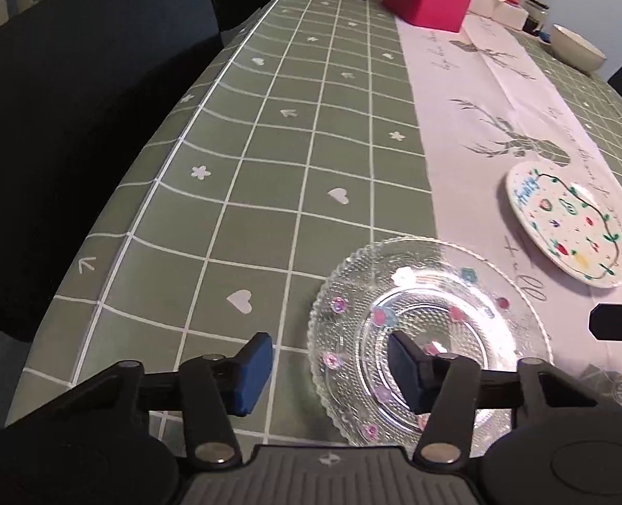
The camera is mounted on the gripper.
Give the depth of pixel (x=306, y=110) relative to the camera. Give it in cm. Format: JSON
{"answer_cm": 33}
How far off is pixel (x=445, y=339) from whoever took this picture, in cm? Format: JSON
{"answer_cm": 21}
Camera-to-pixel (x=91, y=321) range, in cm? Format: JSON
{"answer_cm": 18}
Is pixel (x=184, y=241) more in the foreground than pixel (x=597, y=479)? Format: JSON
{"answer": false}
